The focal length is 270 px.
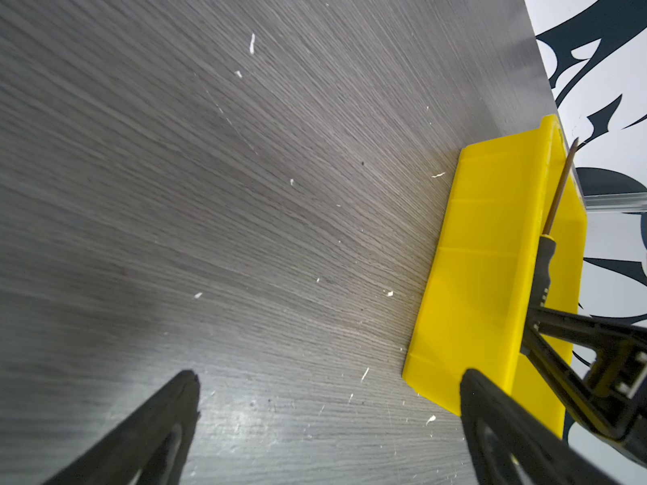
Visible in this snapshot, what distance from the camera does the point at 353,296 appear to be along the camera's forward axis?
187 mm

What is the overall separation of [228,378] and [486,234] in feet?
0.68

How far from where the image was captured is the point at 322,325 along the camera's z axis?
6.75 inches

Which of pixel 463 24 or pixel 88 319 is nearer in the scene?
pixel 88 319

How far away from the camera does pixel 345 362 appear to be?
18.5cm

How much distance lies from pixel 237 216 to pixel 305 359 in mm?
90

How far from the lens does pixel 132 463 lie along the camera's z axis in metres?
0.07

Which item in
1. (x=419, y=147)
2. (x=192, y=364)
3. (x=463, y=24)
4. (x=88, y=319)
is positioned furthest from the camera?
(x=463, y=24)

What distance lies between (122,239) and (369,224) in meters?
0.14

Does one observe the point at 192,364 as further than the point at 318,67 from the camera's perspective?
No

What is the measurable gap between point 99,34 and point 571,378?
300 millimetres

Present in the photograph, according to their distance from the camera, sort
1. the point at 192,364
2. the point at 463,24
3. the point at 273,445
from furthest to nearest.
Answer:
the point at 463,24, the point at 273,445, the point at 192,364

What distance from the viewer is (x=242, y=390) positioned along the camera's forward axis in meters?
0.14

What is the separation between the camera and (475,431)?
0.09 meters

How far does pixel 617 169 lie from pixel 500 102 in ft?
1.72

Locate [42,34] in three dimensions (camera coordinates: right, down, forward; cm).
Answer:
(-9.6, -6.7, 8.9)

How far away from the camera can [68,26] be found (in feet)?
0.31

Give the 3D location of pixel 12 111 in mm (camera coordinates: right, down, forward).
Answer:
(-102, -40, 86)

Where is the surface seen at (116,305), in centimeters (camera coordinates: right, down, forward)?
(-8.1, 2.3, 10.4)

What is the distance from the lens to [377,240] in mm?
203

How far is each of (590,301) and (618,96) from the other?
0.45 metres

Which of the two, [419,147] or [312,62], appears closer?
[312,62]

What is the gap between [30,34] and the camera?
87 mm
